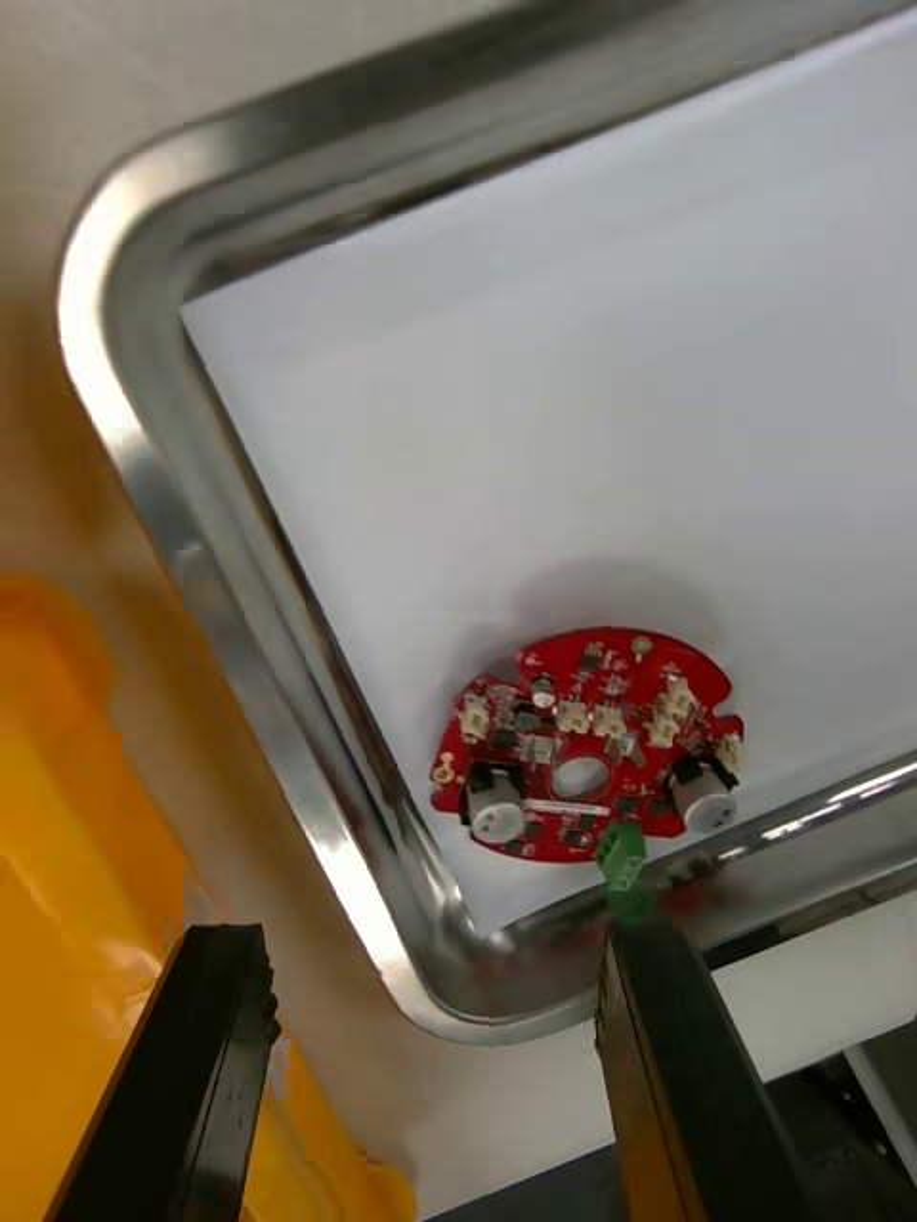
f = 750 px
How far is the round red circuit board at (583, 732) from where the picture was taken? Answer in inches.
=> 8.5 in
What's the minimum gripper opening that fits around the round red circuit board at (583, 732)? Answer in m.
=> 0.085 m
